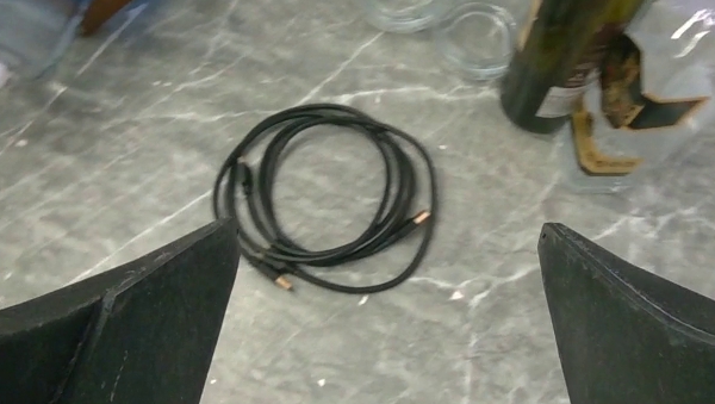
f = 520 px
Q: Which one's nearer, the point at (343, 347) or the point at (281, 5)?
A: point at (343, 347)
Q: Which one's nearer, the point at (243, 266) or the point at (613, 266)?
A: point at (613, 266)
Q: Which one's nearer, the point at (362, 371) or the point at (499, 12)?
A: point at (362, 371)
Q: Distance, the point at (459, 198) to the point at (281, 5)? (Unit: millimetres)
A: 272
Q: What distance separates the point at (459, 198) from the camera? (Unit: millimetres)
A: 448
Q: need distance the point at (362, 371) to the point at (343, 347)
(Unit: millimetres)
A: 23
